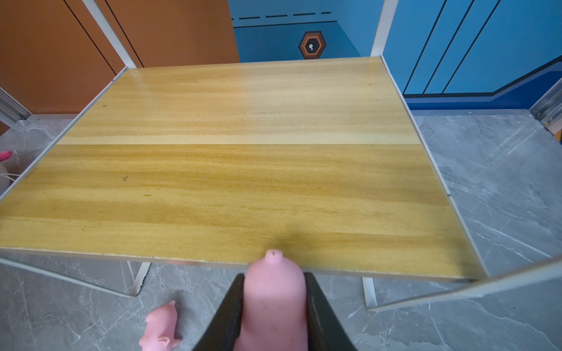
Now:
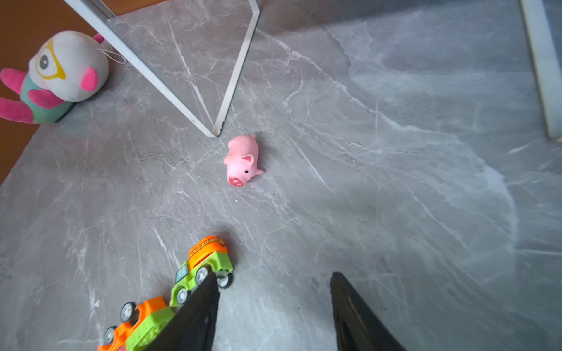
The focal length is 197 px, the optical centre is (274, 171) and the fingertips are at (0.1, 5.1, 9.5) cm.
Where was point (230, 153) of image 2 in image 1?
[146, 330]
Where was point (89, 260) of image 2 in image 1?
out of view
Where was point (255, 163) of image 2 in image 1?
[172, 338]
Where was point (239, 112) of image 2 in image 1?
[163, 265]
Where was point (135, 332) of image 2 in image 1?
out of view
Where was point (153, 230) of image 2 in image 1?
out of view
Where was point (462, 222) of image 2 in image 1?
out of view
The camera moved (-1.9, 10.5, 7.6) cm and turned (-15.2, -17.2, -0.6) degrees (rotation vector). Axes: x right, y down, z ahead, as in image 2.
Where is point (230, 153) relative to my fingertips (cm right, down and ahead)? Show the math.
Same point in image 1: (146, 330)
Lens distortion: small, but non-square pixels can throw off triangulation
Estimated depth ≈ 18.3 cm
Right of the camera = (x - centre x) * depth / focal length = (230 - 274) * 18.3 / 197 = -4.1 cm
Down from the camera = (y - centre y) * depth / focal length = (153 - 171) * 18.3 / 197 = -1.7 cm
Offset = (right, down, depth) - fingertips = (-4.1, -1.7, 18.3) - (0.1, 5.1, 9.5) = (-4.2, -6.8, 8.8) cm
Between the fingers? no
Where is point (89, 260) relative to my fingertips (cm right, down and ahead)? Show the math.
Same point in image 1: out of view, so can't triangulate
Estimated depth ≈ 23.5 cm
Right of the camera ≈ -22.1 cm
Down from the camera ≈ 10.0 cm
Offset = (right, down, depth) - fingertips = (-22.1, 10.0, 23.5) - (0.1, 5.1, 9.5) = (-22.2, 4.9, 14.0) cm
Between the fingers? no
